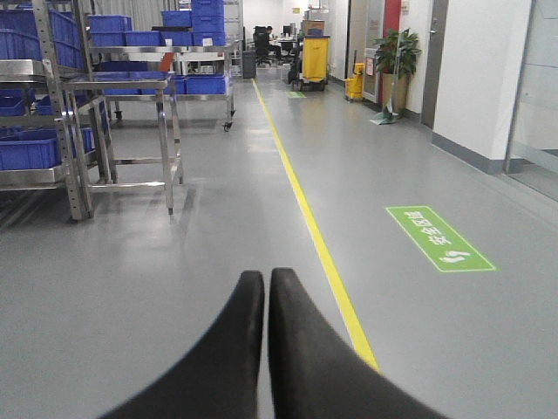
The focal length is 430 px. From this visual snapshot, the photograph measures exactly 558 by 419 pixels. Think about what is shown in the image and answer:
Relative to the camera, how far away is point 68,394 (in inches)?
50.98

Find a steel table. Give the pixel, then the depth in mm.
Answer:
(131, 86), 2229 mm

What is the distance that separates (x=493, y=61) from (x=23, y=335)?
3214mm

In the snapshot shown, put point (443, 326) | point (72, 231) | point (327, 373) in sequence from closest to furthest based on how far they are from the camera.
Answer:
1. point (327, 373)
2. point (443, 326)
3. point (72, 231)

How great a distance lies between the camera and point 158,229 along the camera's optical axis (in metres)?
2.365

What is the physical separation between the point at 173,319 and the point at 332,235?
0.976 meters

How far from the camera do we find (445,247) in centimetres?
214.4

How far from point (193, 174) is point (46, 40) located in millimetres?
1395

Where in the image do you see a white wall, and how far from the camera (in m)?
(479, 79), 3.246 m

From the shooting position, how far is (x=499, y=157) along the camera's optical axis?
10.358ft

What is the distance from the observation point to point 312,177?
10.387ft

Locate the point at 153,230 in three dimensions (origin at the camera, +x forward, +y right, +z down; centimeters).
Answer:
(234.1, -63.2, 21.2)

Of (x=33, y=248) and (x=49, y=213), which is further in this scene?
(x=49, y=213)

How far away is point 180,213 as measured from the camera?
256.3cm

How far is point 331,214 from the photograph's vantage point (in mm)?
2526

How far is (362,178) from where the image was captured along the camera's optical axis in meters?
3.134

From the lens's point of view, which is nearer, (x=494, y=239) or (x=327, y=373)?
(x=327, y=373)

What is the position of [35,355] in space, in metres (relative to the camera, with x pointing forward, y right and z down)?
(1.451, -0.784, 0.546)

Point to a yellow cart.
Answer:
[314,59]

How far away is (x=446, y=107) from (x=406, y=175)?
962 mm

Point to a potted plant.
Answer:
(398,52)
